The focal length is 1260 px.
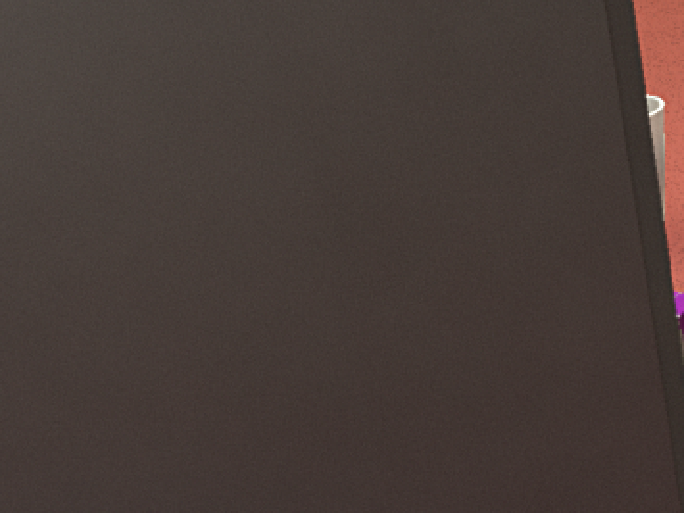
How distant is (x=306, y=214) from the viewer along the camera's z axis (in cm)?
44.2

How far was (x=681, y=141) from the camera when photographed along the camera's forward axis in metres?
1.141

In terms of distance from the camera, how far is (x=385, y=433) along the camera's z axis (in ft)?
1.548

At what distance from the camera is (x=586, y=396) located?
45.6cm

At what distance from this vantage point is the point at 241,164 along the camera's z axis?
438 millimetres

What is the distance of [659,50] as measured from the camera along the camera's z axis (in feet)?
4.733
